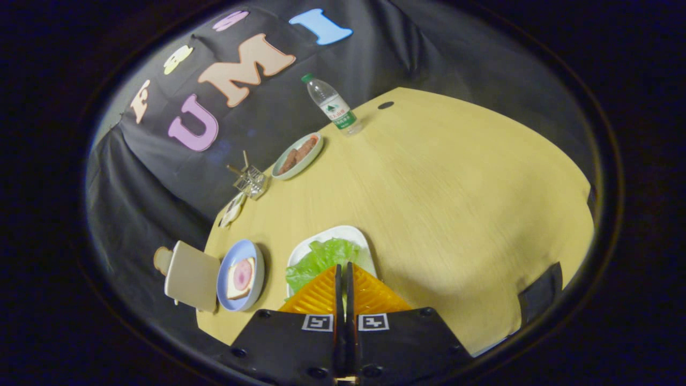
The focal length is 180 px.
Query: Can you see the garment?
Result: no
Query: The white tray @ (343, 231) is less than 0.4 metres from camera, true?
Result: yes
